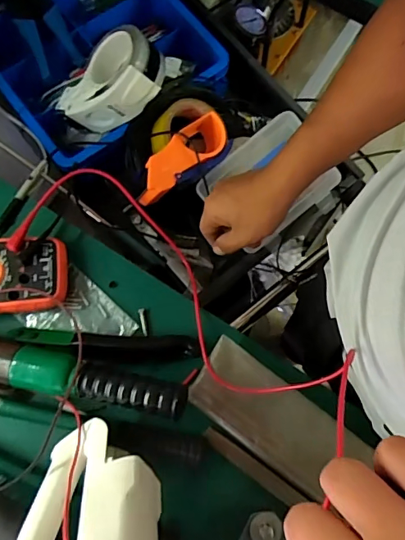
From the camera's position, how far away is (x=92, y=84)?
59.9 cm

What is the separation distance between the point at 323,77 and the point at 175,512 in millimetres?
1160

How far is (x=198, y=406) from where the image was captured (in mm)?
473

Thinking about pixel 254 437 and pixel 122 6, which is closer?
pixel 254 437

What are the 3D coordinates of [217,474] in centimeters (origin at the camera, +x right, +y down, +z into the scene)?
(1.6, 19.7, 45.0)

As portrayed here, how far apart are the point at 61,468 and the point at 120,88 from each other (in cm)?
44.0

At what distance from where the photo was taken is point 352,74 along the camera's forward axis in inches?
14.87

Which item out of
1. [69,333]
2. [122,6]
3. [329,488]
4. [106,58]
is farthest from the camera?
[122,6]

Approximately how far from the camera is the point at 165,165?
0.55m

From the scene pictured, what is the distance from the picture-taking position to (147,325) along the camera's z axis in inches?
19.57

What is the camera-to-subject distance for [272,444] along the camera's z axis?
18.05 inches

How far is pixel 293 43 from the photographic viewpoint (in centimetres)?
134.1

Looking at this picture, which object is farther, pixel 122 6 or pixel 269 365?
pixel 122 6

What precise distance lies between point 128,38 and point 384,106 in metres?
0.37

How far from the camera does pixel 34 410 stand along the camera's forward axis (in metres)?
0.46

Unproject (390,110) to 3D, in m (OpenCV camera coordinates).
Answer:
(0.167, -0.142, 0.391)

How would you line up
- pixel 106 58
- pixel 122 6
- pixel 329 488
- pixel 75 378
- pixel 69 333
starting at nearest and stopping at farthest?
1. pixel 329 488
2. pixel 75 378
3. pixel 69 333
4. pixel 106 58
5. pixel 122 6

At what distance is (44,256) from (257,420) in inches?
10.89

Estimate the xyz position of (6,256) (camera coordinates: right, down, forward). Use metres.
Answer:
(-0.198, -0.015, 0.479)

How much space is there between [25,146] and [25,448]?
1.396ft

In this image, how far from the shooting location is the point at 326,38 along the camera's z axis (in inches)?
57.34

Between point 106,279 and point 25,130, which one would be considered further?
point 25,130

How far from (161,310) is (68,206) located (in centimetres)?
21.3
